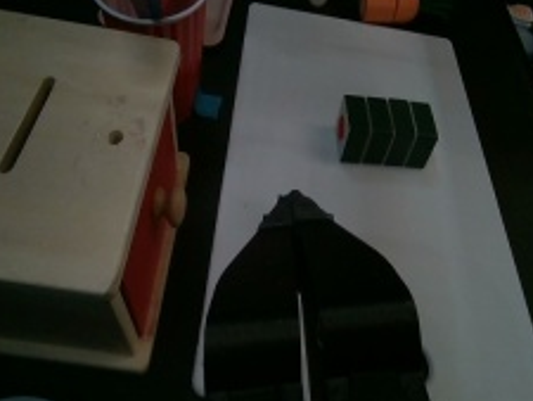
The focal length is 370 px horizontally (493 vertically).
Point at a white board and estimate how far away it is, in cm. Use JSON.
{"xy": [311, 62], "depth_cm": 44.7}
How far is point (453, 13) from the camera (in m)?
0.54
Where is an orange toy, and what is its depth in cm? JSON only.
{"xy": [394, 3], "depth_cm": 49.2}
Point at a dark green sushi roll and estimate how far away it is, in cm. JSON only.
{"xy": [387, 129], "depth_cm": 34.5}
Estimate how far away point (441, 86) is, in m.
0.45
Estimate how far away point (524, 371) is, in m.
0.28
